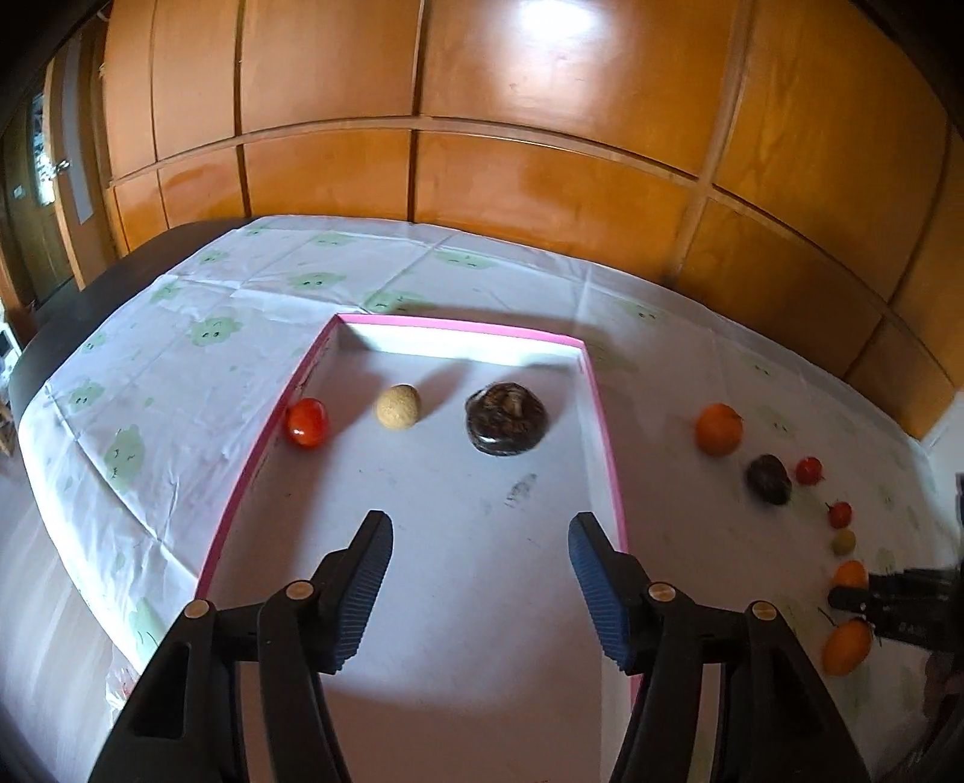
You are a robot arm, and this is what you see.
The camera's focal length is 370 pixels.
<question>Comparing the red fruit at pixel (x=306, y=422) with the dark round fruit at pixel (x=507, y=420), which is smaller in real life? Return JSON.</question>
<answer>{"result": "red fruit"}</answer>
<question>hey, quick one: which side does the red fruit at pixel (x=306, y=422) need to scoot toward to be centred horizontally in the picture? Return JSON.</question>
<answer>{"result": "right"}</answer>
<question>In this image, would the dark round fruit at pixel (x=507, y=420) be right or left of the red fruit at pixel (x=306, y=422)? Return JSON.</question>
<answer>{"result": "right"}</answer>
